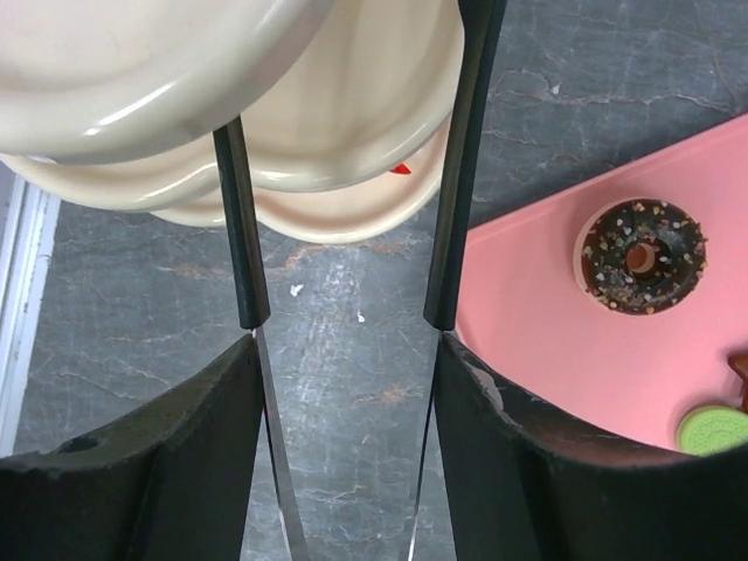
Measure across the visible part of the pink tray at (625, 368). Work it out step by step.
True span ≈ 16.2 cm
Opposite edges: (632, 163), (734, 406)
Apparent span = √((734 − 632)² + (406 − 163)²) = 264 px
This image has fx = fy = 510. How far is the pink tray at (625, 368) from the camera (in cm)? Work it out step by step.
Depth = focal length × true span / apparent span = 510 × 16.2 / 264 = 31.3 cm
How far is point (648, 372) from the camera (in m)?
0.314
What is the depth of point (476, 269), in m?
0.320
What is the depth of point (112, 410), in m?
0.376
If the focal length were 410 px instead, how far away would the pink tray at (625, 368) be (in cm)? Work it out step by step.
Depth = focal length × true span / apparent span = 410 × 16.2 / 264 = 25.2 cm
